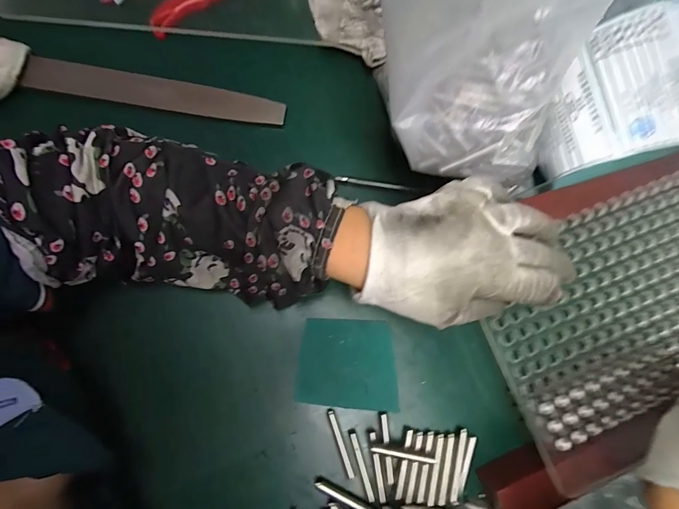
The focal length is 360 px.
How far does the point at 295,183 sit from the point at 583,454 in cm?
25.9

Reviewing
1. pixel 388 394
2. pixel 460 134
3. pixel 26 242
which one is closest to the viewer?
pixel 26 242

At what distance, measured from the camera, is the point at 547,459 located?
0.24 m

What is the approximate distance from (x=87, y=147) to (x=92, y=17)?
18.1 cm

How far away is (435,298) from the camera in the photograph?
207mm

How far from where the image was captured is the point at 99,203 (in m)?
0.22

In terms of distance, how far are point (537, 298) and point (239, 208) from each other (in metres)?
0.19

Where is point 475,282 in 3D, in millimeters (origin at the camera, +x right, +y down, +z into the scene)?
(76, 16, 202)

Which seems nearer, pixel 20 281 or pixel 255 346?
pixel 20 281

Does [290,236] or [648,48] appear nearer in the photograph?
[290,236]

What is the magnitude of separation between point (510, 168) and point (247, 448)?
0.949ft

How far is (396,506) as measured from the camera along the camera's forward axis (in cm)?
25.8

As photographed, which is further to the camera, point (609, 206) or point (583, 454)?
point (609, 206)

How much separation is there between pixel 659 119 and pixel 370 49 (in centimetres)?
22.2

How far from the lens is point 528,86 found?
0.22 meters

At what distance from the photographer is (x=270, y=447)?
26.7 centimetres

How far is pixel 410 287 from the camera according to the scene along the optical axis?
0.20 m

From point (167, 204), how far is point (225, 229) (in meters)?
0.04

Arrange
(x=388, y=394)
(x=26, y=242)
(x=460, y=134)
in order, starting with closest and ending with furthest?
(x=26, y=242) < (x=460, y=134) < (x=388, y=394)

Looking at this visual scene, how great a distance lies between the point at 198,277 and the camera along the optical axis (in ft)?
0.86

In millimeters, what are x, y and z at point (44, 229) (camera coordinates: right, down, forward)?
(-161, -14, 196)

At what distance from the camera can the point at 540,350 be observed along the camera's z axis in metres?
0.25

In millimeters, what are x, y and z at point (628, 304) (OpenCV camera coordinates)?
(209, 36, 260)
